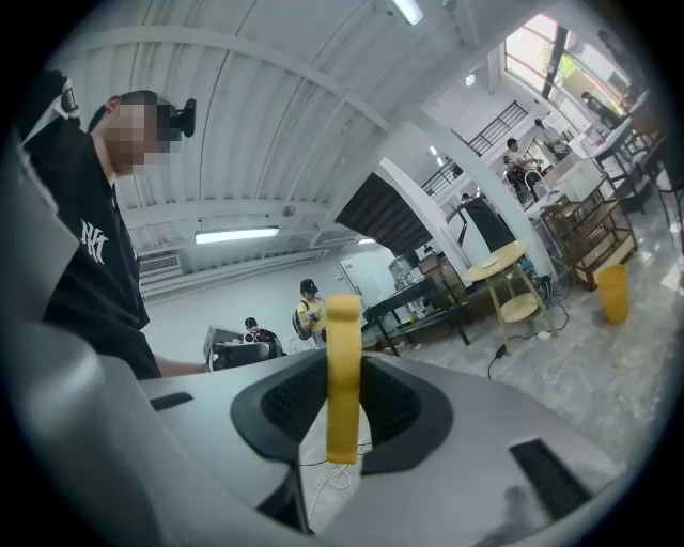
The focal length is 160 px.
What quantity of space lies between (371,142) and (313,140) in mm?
845

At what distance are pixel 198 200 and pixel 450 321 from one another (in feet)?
11.442

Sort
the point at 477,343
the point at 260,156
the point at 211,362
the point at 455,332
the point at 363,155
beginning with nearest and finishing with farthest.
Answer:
the point at 211,362
the point at 477,343
the point at 260,156
the point at 455,332
the point at 363,155

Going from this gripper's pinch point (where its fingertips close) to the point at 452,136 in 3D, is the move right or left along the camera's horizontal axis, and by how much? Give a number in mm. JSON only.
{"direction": "right", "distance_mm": 1230}

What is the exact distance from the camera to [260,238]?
2.776m

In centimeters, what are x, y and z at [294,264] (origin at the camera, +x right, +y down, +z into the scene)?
(-116.9, -17.4, 379.4)

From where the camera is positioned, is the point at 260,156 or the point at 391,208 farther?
the point at 391,208

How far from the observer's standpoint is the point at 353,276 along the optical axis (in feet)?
15.374

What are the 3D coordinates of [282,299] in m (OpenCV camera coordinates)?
(-1.267, 0.591, 3.251)

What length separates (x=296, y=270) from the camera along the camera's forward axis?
3.782 meters

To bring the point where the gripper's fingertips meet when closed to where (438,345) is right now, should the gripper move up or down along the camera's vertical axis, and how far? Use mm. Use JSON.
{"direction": "down", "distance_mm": 864}

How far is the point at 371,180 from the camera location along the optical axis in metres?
2.611

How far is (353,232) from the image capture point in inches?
175.64

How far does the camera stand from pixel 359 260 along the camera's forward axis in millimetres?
5211

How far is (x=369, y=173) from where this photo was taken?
2296 millimetres

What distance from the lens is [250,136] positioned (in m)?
1.186

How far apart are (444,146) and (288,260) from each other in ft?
10.841

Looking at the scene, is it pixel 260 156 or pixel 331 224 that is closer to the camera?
pixel 260 156

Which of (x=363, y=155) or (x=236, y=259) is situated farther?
(x=236, y=259)

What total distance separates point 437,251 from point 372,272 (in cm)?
282.0

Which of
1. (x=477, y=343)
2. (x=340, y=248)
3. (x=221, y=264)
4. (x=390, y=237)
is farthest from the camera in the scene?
(x=340, y=248)

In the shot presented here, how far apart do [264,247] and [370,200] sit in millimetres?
2305

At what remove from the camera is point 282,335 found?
2.879 m

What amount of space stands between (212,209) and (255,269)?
1.681 meters

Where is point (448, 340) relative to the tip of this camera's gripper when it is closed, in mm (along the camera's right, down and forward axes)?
(1294, 787, 1578)

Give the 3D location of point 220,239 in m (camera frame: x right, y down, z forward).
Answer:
(-1.554, -0.405, 1.750)

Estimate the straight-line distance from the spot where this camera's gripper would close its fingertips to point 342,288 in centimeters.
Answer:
417.7
